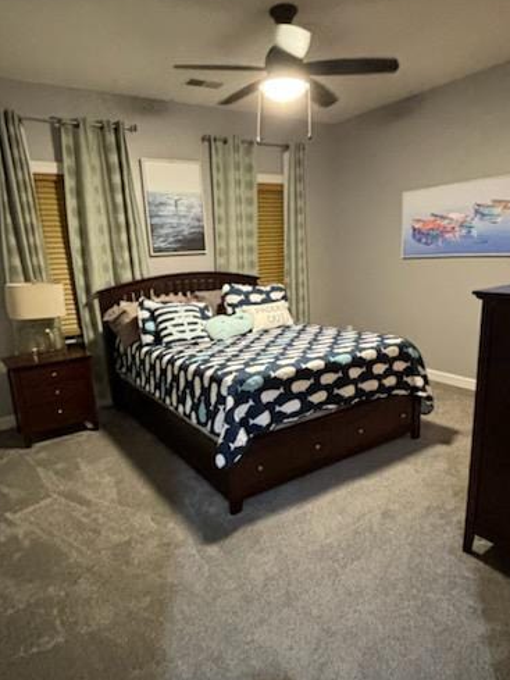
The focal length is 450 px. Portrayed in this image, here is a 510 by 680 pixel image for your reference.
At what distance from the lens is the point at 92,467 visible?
3.04 metres

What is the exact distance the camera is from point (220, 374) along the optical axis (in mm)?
2570

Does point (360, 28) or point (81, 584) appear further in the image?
point (360, 28)

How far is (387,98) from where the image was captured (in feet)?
14.2

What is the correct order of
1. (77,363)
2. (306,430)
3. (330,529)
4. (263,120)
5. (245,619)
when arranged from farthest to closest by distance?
(263,120), (77,363), (306,430), (330,529), (245,619)

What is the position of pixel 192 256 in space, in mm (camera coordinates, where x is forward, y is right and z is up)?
(4467, -610, 805)

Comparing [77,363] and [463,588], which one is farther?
[77,363]

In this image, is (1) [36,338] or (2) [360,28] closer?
(2) [360,28]

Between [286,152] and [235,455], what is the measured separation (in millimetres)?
3665

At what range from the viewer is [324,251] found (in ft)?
17.7

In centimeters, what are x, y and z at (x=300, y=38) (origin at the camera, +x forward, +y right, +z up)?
(252, 25, 163)

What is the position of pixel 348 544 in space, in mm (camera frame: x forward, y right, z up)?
(2150, 457, -1004)

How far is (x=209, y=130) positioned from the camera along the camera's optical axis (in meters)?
4.43

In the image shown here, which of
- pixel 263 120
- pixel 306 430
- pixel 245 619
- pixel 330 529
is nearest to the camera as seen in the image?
pixel 245 619

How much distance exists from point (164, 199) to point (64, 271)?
1128 mm

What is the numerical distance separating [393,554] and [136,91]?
3965mm

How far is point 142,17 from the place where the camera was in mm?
2664

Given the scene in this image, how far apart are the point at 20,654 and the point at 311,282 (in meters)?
4.49

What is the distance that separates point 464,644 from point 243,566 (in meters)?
0.93

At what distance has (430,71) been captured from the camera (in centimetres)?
369

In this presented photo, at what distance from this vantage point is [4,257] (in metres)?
3.62

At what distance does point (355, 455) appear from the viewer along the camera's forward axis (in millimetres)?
2991

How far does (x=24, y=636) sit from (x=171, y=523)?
82cm
